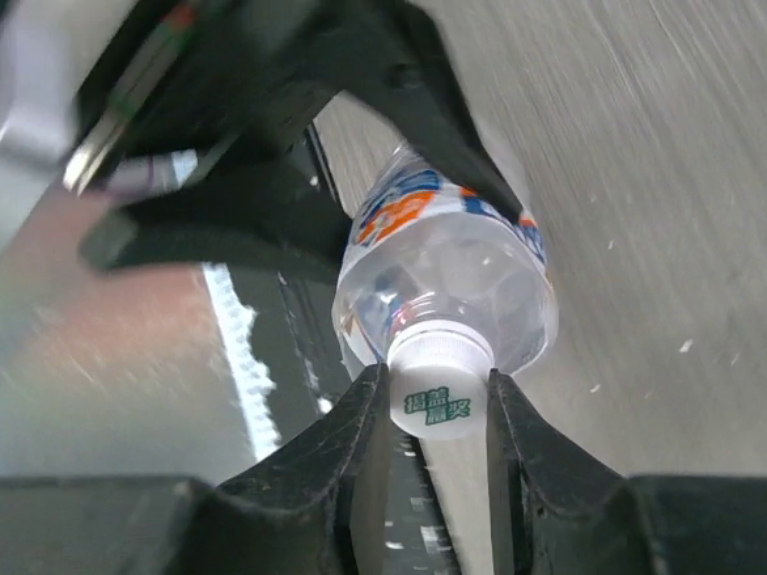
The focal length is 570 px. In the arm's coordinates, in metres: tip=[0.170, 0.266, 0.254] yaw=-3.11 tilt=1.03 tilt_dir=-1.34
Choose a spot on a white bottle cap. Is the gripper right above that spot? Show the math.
White bottle cap: pixel (439, 354)
Spot straight below the gripper: (440, 380)
Gap right in the image ≈ 0.001 m
Gap up in the image ≈ 0.006 m
Image right, in the arm's axes = (cos(yaw), sin(yaw)) = (cos(-3.11), sin(-3.11)) = (-1.000, -0.032)
Image up, in the arm's axes = (-sin(yaw), cos(yaw)) = (0.032, -1.000)
Move = gap right × image right + gap up × image up = 0.001 × (-1.000, -0.032) + 0.006 × (0.032, -1.000) = (-0.001, -0.006) m
Target = tip + move = (0.170, 0.266) + (-0.001, -0.006) = (0.169, 0.260) m
Length of the move = √((-0.001)² + (-0.006)²) = 0.006 m
Lined up (within 0.02 m)? 0.006 < 0.02, so yes
